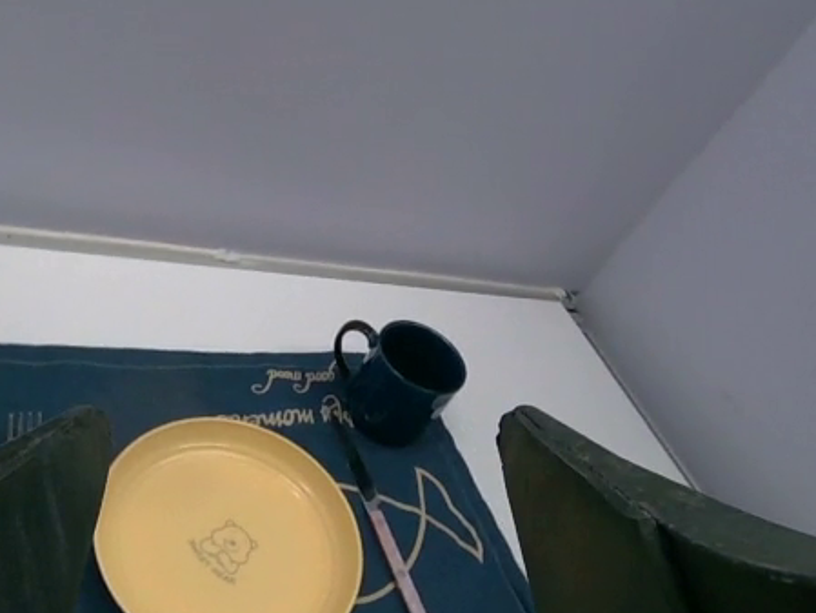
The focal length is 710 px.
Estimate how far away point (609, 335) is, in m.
1.001
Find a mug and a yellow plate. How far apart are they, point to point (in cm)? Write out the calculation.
Mug: pixel (422, 355), depth ≈ 67.6 cm
Yellow plate: pixel (228, 537), depth ≈ 52.2 cm
Difference in the image plane ≈ 20.8 cm
Depth difference = 67.6 − 52.2 = 15.4 cm
Straight-line distance = √(difference in the image plane² + depth difference²) = √(20.8² + 15.4²) = 25.9 cm
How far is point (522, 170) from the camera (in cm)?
82.2
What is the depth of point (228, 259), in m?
0.768
